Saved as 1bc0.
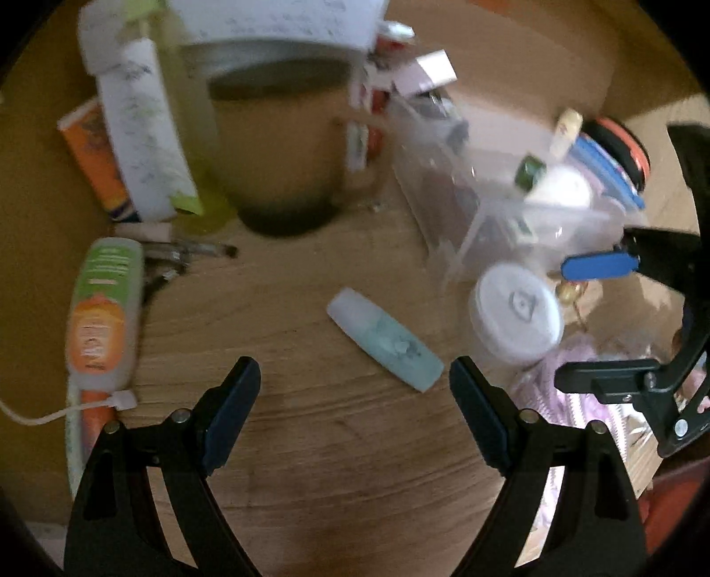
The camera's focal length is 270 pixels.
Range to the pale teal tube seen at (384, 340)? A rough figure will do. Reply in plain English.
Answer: Along the camera's viewing axis, the pale teal tube seen at (384, 340) is 5 inches out.
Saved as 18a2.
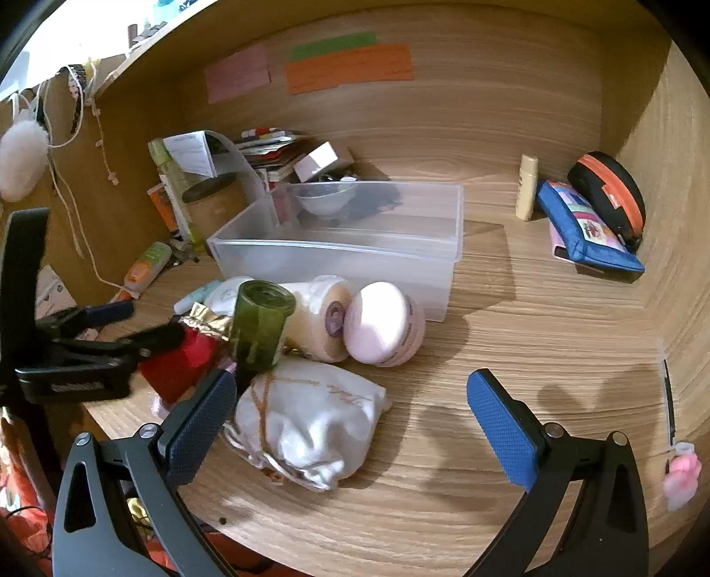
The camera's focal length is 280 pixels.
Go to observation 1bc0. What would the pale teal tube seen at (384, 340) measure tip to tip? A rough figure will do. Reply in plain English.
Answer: In real life, the pale teal tube seen at (384, 340) is about 3 inches long.
